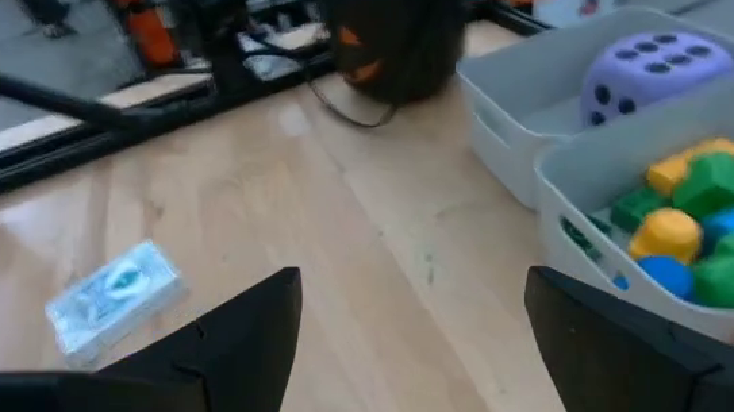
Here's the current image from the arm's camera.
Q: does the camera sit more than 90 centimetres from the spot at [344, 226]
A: Nope.
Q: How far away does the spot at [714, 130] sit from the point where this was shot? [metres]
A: The depth is 0.320 metres.
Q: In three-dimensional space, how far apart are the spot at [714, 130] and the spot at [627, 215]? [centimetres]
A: About 9.8 centimetres.
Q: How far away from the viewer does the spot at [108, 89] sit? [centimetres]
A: 277.0 centimetres.
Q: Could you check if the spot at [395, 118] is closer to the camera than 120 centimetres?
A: Yep.
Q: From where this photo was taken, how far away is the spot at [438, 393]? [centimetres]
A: Close to 26.2 centimetres.
